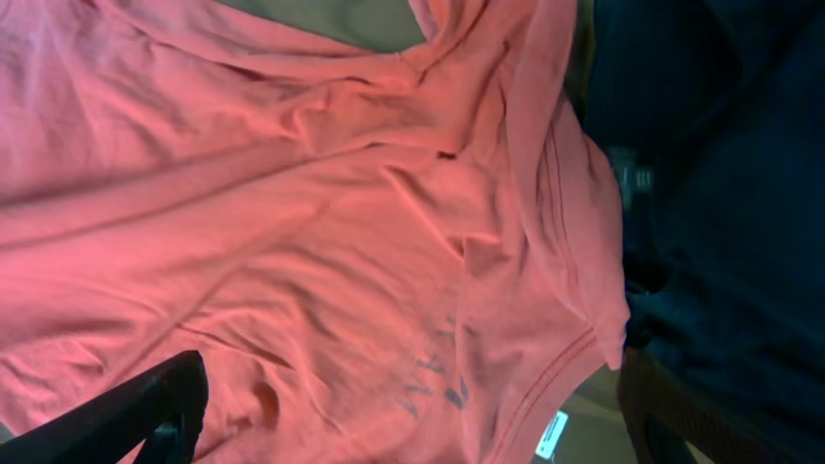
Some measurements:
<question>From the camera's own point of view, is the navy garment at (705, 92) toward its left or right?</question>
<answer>right</answer>
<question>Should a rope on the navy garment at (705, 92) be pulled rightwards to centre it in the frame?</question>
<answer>no</answer>
